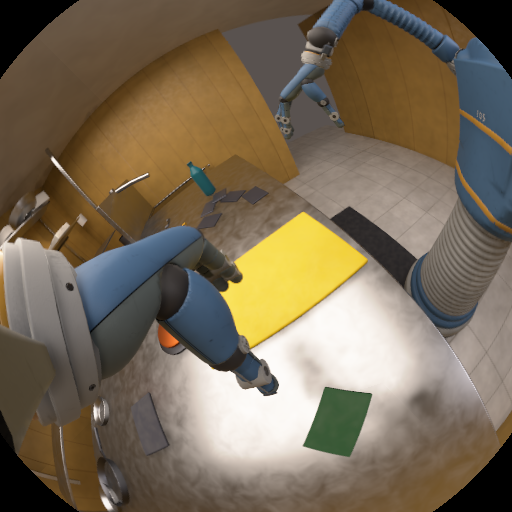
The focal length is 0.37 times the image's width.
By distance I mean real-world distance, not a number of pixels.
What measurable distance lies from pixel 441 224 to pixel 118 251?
2.030m

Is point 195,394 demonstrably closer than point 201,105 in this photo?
Yes

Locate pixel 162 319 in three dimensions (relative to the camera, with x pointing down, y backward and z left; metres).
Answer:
(0.041, -0.106, 0.060)

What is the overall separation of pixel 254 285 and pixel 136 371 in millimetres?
636

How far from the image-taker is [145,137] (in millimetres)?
1646

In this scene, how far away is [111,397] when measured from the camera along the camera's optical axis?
528 millimetres

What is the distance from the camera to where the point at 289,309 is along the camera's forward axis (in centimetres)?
45.8

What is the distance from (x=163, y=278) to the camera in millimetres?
102

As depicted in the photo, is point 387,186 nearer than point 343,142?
Yes

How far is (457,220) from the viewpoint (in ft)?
1.412

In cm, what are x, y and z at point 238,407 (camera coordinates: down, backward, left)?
(37.4, -35.6, 4.3)

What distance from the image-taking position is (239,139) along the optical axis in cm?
205.0

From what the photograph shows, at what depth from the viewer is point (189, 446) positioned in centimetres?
30.9

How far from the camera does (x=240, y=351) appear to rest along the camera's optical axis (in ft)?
0.449

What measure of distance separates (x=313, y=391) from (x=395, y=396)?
0.180 metres

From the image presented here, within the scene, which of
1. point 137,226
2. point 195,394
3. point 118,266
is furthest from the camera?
point 137,226

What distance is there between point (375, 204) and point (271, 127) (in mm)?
1603

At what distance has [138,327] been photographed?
0.238ft

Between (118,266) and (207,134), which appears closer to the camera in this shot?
(118,266)

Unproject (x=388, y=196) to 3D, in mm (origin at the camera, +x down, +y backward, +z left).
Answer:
(-629, -1569, -1400)

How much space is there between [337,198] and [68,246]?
10.880 ft

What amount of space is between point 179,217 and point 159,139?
4.330ft

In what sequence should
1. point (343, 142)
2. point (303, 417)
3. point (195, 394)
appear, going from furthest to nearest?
point (343, 142)
point (195, 394)
point (303, 417)
